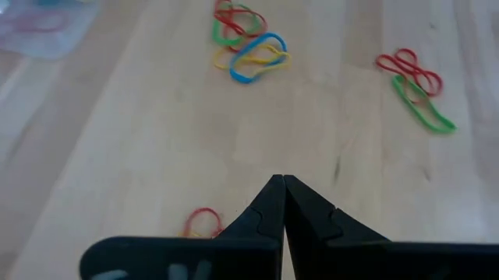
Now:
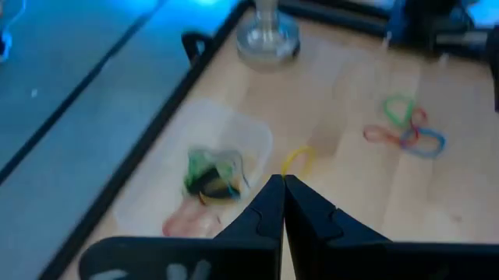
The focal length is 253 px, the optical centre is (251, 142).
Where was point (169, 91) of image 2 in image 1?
out of view
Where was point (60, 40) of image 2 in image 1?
out of view
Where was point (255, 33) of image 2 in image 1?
out of view
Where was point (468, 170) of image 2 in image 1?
out of view
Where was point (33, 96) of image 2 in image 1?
out of view
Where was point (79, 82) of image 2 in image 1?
out of view
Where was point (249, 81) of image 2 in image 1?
out of view
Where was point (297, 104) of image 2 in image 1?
out of view
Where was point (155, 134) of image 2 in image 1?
out of view
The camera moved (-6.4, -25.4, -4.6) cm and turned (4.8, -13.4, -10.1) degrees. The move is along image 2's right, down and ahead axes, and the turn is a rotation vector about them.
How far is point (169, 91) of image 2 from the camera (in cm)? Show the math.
Same point in image 1: out of view, so can't triangulate
Depth: about 49.8 cm
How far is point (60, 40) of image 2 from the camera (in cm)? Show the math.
Same point in image 1: out of view, so can't triangulate
Depth: about 174.0 cm
